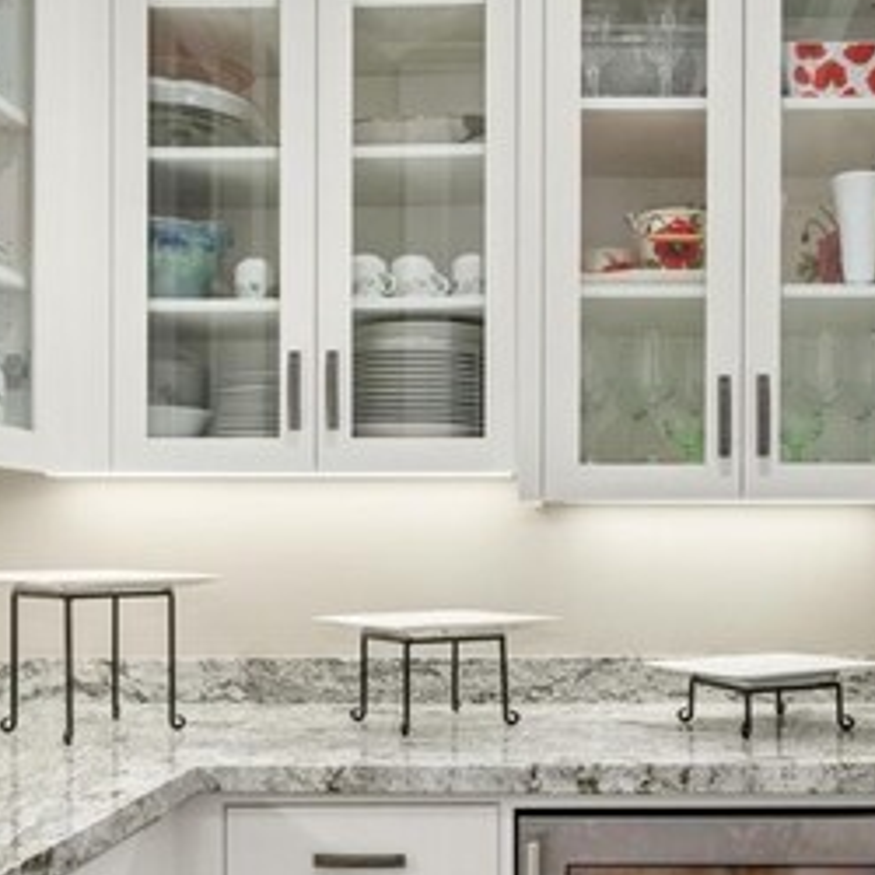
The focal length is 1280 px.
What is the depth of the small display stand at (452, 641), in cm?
216.6
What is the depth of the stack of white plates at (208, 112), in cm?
229.1
